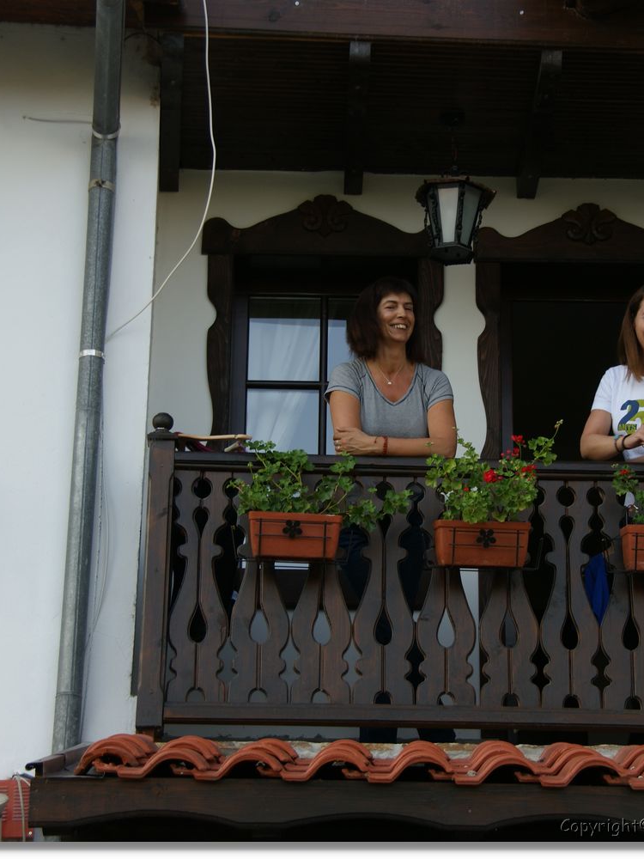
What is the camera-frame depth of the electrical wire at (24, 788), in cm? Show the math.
Opposite edges: (19, 772), (29, 840)
True size across the line of sight ~ 19.9 cm
Apparent size = sqrt((29 - 19)**2 + (840 - 772)**2) = 69 px
Focal length ~ 2130 px
Depth = focal length * true size / apparent size = 2130 * 19.9 / 69 = 614.3 cm
